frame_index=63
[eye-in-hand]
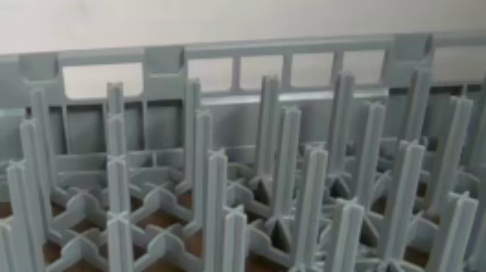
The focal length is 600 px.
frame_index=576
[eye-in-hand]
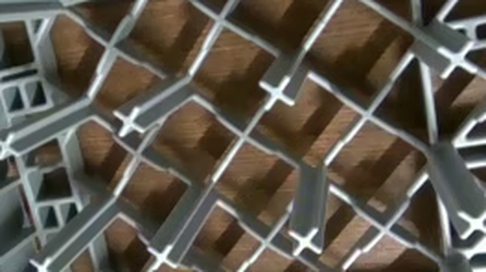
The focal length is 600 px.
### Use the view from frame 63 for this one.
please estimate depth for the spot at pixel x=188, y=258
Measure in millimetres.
Around 367 millimetres.

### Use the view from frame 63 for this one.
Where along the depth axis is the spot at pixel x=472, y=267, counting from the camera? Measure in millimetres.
Around 388 millimetres.

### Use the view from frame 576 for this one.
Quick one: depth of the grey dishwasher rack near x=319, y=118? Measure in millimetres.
Around 297 millimetres.

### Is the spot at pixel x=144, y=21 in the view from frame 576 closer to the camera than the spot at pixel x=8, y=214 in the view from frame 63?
Yep.

